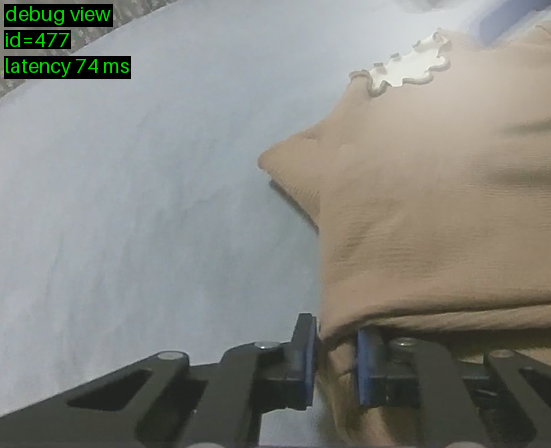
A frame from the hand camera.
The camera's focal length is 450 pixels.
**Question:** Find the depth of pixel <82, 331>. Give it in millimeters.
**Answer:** 228 millimeters

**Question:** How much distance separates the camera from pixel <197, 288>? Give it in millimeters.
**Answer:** 223 millimeters

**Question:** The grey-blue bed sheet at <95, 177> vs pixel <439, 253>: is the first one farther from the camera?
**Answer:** yes

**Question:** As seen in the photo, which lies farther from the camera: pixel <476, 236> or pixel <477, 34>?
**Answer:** pixel <477, 34>

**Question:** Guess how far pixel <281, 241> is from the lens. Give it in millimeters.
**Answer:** 229 millimeters

